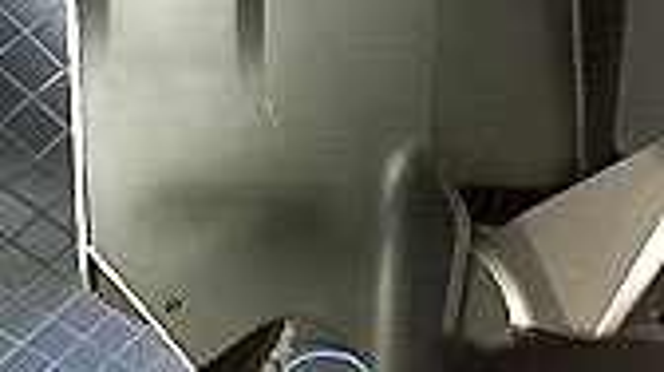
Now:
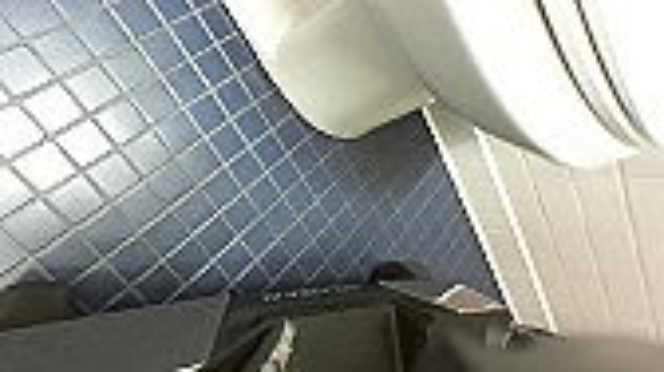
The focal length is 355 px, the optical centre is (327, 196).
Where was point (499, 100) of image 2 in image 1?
out of view
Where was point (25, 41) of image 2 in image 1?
out of view
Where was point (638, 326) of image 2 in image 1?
out of view
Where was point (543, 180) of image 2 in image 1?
out of view
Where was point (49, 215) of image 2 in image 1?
out of view
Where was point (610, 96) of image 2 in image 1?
out of view
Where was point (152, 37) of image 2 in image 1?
out of view
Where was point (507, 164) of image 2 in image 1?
out of view
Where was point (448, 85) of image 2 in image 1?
out of view
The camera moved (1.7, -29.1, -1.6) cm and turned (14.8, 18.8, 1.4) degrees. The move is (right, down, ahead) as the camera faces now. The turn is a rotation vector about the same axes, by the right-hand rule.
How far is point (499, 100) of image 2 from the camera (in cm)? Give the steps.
In image 1: out of view, so can't triangulate
Depth ~ 30.7 cm
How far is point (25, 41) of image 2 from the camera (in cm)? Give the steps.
In image 1: out of view, so can't triangulate
Depth ~ 42.6 cm
